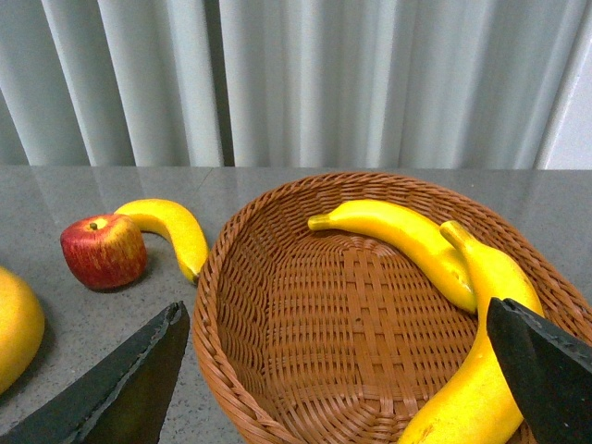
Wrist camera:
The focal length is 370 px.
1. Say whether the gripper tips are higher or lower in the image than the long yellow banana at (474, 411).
higher
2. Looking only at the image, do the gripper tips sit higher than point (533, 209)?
no
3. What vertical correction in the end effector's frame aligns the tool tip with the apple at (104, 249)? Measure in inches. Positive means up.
-4.2
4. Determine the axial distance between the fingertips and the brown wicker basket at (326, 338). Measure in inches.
4.9
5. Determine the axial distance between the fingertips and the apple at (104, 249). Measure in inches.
7.5
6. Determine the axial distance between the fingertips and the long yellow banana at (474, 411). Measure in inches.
1.4
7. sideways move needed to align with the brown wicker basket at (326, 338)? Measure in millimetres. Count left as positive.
-14
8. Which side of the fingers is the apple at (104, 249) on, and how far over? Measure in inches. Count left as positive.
6.9
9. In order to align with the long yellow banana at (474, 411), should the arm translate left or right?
right
